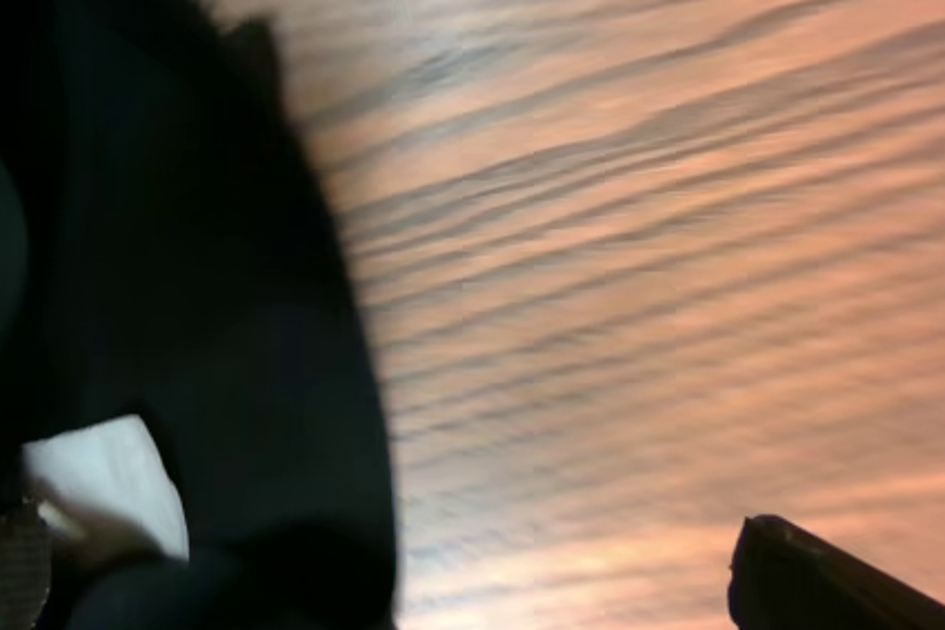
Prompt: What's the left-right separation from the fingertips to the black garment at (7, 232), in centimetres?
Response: left by 8.2

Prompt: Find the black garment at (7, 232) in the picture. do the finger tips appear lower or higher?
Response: lower

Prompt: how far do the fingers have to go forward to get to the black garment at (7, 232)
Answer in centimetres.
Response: 7.2

